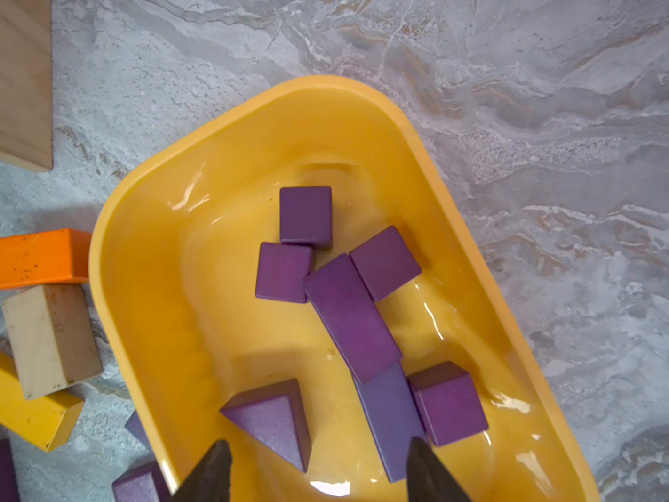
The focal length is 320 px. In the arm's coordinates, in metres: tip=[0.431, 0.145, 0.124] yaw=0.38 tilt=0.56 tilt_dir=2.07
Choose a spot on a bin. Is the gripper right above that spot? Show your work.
Bin: at (155, 318)
Where the gripper would land: (327, 380)
Error right in the picture: about -0.094 m
Error up in the picture: about 0.035 m
Picture right, in the arm's axes = (cos(yaw), sin(yaw)) = (cos(0.38), sin(0.38)) = (0.929, 0.371)
Picture up, in the arm's axes = (-sin(yaw), cos(yaw)) = (-0.371, 0.929)
Move = error right * picture right + error up * picture up = -0.094 * (0.929, 0.371) + 0.035 * (-0.371, 0.929) = (-0.100, -0.002) m
New position = tip + move = (0.431, 0.145) + (-0.100, -0.002) = (0.331, 0.143) m
Length of the move = sqrt((-0.100)^2 + (-0.002)^2) = 0.100 m
Lined up (within 0.02 m)? 0.100 >= 0.02, so no
